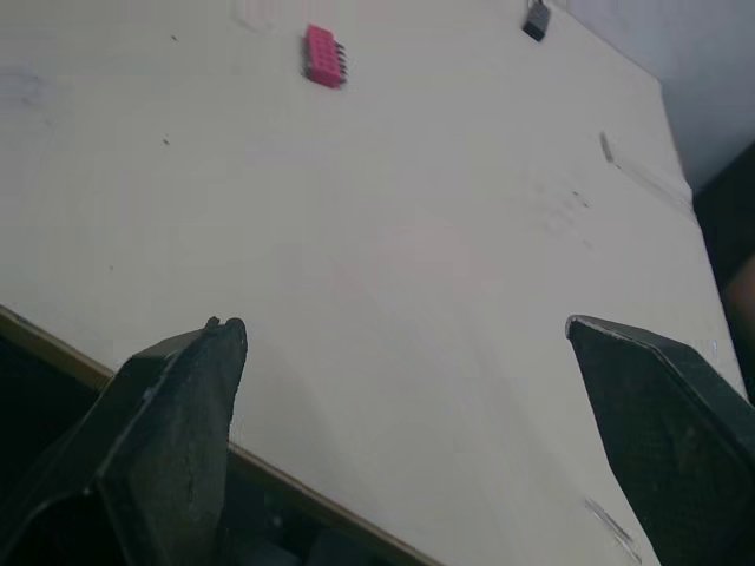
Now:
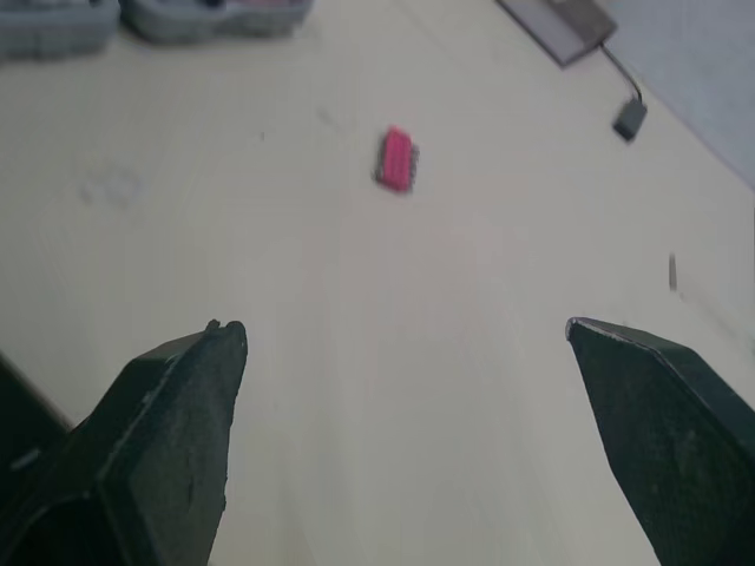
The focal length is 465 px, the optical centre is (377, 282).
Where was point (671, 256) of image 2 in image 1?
[602, 135]
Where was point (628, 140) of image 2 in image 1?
[538, 40]
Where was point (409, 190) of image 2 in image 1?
[344, 85]
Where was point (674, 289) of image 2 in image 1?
[611, 161]
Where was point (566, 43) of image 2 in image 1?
out of view
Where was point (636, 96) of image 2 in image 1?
[537, 1]
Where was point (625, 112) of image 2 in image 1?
[532, 14]
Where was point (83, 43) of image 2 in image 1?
out of view
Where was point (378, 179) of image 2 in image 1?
[308, 76]
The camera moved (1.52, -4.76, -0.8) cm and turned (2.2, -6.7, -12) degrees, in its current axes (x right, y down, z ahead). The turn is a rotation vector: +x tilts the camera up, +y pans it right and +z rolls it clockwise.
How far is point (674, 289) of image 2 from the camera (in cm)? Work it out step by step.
In image 1: (611, 161)
Lens distortion: small
Without the rotation = (611, 161) rotated by (-2.2, 6.7, 12) degrees = (701, 232)
Disparity in y = 232 - 289 = -57 px
Pixels from centre = 232 - 282 = -50 px
Depth = (focal length * move down - pixels from centre * move ahead) / disparity = (465 * (-4.76) - (-50) * (-0.8)) / (-57) = (-2213.4 - 40) / (-57) = -2253.4 / (-57) = 39.5 cm
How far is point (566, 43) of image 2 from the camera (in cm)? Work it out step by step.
In image 1: out of view, so can't triangulate
Estimated depth ≈ 52.1 cm
